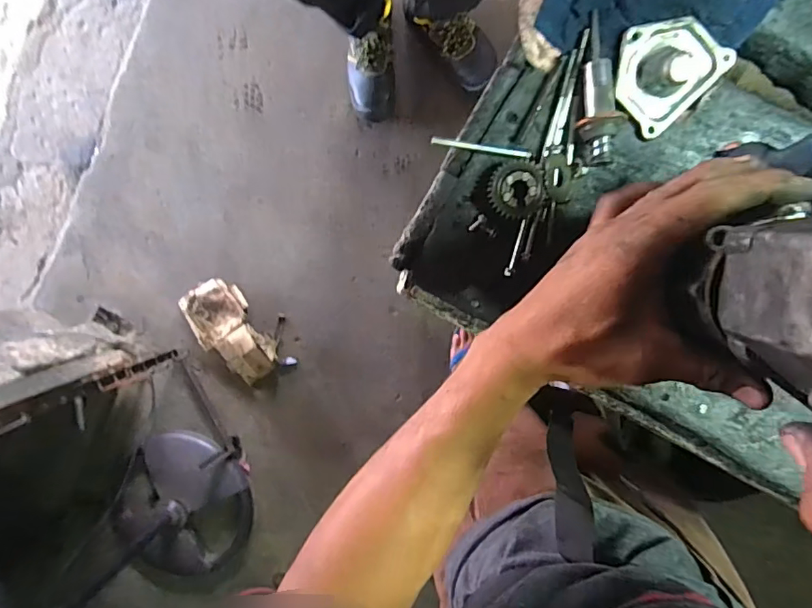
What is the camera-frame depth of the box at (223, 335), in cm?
133.4
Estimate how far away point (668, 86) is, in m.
0.385
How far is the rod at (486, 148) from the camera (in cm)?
41.3
